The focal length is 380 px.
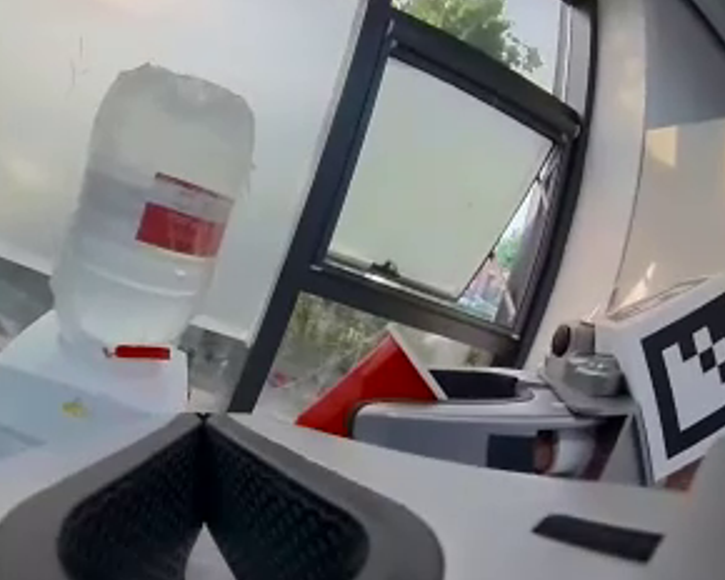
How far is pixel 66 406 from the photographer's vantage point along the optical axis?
40.2 centimetres

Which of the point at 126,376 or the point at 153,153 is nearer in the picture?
the point at 153,153

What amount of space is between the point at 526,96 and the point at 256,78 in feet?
3.207

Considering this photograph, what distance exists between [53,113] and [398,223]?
117.4 cm

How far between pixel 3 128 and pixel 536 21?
2047 mm

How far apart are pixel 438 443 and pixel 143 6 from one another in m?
1.341

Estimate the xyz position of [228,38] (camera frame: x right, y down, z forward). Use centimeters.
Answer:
(-36.4, -78.4, 96.0)

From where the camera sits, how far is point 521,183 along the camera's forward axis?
1.435m

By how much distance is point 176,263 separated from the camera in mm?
476

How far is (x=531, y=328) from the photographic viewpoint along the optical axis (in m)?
1.475

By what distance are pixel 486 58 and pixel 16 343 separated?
156.2 centimetres

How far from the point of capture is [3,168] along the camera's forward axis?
0.758 meters

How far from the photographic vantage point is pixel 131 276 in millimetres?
440

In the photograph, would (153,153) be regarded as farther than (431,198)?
No

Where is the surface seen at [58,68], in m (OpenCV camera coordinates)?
(-0.888, -0.686, 0.765)

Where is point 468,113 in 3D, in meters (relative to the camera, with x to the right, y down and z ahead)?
(0.402, -0.594, 1.296)

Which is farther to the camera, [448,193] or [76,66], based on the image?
[448,193]

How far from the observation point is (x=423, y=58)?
3.800 ft

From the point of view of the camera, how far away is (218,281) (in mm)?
1101

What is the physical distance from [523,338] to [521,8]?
126.2 cm

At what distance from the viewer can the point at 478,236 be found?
139.6cm
